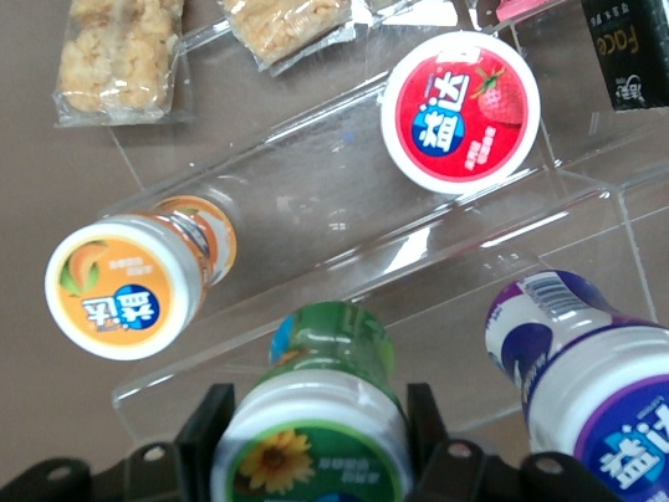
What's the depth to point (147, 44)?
0.277 meters

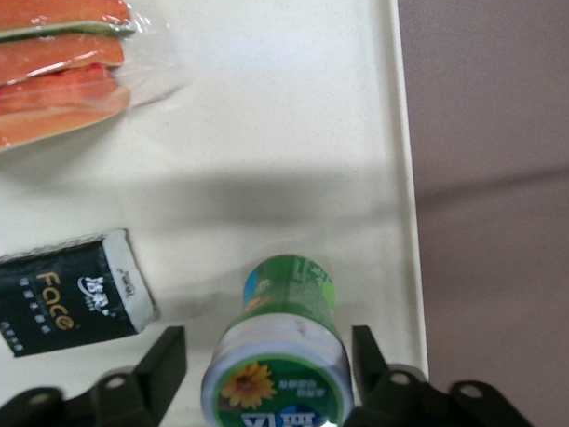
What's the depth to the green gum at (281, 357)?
0.119 meters

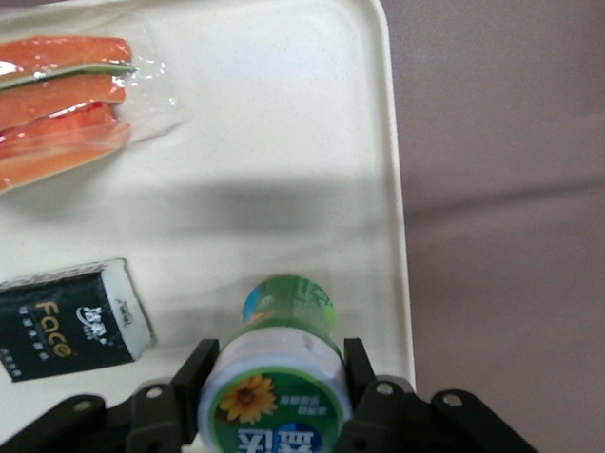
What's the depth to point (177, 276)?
0.209 meters

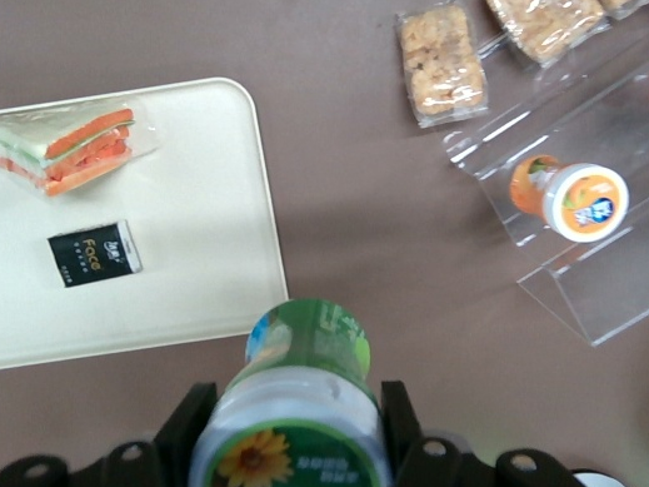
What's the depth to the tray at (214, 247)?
0.512 meters

